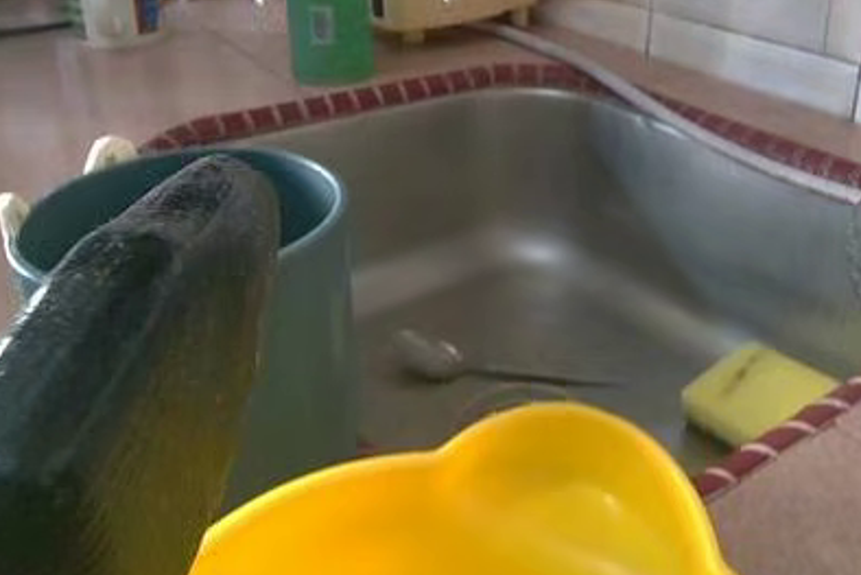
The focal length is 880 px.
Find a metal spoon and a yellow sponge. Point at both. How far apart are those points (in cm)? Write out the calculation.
Metal spoon: pixel (431, 357), depth ≈ 58.8 cm
Yellow sponge: pixel (755, 388), depth ≈ 51.7 cm
Gap in the image plane ≈ 19.6 cm
Depth gap = 58.8 - 51.7 = 7.1 cm
Distance = sqrt(gap in the image plane^2 + depth gap^2) = sqrt(19.6^2 + 7.1^2) = 20.8 cm
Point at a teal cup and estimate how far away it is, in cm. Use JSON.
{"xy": [304, 405], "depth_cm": 21.7}
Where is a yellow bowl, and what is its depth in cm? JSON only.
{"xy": [536, 554], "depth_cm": 17.1}
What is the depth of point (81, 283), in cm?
6.8
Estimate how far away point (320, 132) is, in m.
0.61
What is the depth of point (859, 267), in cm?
9.7
